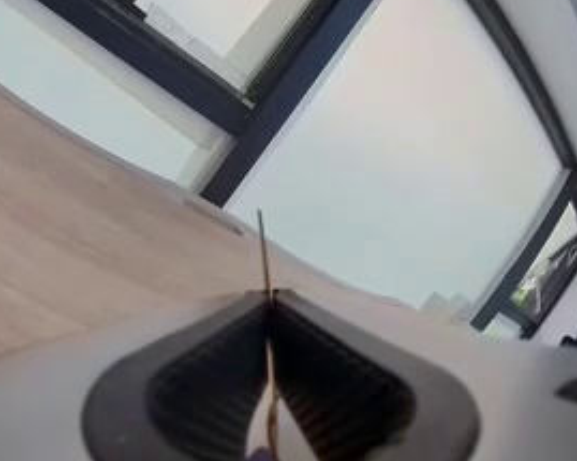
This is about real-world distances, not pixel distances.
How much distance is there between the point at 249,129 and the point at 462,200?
0.971 m

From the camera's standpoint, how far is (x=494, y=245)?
59.74 inches

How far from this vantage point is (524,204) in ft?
4.852

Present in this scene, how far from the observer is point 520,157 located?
130.8 cm

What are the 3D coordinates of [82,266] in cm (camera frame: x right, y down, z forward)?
(-15.9, 3.6, 23.3)

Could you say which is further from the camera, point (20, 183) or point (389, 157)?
point (389, 157)

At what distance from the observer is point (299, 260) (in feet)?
2.078

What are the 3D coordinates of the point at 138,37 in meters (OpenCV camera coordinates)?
(-0.339, -0.418, 0.588)

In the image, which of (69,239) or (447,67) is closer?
(69,239)

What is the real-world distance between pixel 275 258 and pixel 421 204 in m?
0.830

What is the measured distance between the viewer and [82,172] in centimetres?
33.1

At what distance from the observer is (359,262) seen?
1211 millimetres

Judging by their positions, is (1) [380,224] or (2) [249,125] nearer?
(2) [249,125]

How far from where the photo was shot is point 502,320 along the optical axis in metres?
1.814

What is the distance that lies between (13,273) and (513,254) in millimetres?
1985

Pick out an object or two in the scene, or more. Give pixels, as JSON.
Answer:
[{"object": "thin spoon", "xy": [264, 256]}]

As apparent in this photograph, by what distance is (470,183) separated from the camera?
1.245m

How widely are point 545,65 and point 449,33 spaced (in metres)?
0.462
